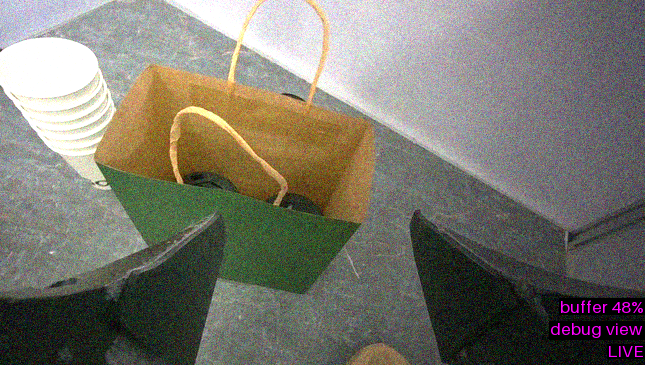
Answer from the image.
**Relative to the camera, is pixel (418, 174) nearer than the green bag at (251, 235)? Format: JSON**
{"value": false}

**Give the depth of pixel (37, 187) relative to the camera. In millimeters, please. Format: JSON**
{"value_mm": 483}

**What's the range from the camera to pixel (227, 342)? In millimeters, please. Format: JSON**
{"value_mm": 431}

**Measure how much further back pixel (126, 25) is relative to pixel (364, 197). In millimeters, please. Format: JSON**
{"value_mm": 419}

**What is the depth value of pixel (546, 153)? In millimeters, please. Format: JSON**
{"value_mm": 609}

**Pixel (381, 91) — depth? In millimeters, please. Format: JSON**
{"value_mm": 693}

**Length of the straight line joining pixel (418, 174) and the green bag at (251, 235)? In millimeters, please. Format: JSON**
{"value_mm": 441}

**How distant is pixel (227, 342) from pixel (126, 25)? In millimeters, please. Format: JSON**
{"value_mm": 682}

